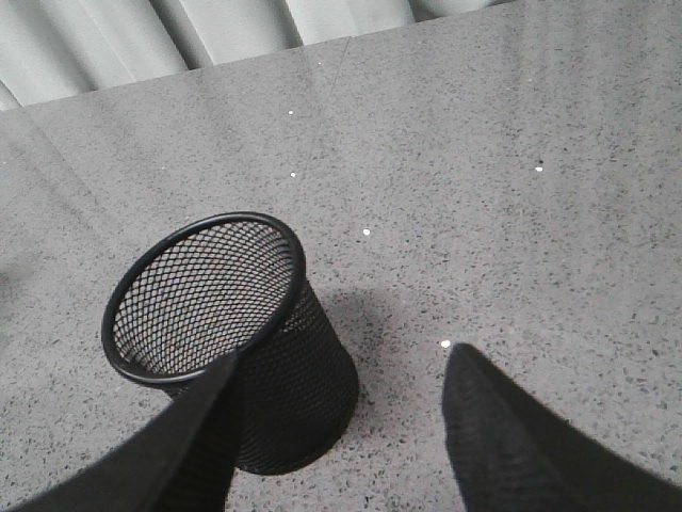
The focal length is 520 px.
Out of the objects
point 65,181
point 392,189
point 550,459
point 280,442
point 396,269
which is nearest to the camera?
point 550,459

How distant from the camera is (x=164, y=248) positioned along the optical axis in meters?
0.246

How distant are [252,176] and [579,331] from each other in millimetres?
288

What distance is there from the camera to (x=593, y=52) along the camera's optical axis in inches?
16.59

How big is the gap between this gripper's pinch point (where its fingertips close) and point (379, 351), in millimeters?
172

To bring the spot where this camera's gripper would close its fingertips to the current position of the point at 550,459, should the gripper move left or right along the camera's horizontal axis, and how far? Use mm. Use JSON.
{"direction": "right", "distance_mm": 27}

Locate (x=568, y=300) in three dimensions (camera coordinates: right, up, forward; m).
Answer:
(0.117, -0.029, 0.275)

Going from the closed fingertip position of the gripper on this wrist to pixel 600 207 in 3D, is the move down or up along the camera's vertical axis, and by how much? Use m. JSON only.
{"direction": "up", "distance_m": 0.054}

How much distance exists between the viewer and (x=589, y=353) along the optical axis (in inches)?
9.88

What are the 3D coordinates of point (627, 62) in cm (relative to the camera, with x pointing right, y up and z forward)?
(21.4, 13.9, 40.0)

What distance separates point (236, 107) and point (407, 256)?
305 millimetres

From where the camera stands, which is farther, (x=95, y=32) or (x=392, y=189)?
(x=95, y=32)

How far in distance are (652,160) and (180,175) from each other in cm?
37.5

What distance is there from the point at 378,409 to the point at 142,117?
0.470 meters

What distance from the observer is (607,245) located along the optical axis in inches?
11.45

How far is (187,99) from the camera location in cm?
59.2

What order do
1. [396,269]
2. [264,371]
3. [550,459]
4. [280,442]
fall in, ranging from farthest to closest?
[396,269] > [280,442] > [264,371] > [550,459]

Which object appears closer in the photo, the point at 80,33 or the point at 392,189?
the point at 392,189

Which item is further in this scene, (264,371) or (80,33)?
(80,33)

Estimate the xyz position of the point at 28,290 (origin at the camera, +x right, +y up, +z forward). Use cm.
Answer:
(-25.4, -3.7, 42.3)

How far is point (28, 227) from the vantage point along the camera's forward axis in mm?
495

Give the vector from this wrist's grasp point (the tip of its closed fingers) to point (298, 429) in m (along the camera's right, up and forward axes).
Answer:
(-0.022, -0.052, 0.122)

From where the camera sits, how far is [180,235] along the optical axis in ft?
0.813

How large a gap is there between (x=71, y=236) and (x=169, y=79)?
27.0 centimetres

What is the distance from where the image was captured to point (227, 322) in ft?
0.944

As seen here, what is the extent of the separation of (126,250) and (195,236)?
0.199m

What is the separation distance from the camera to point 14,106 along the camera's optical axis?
2.438ft
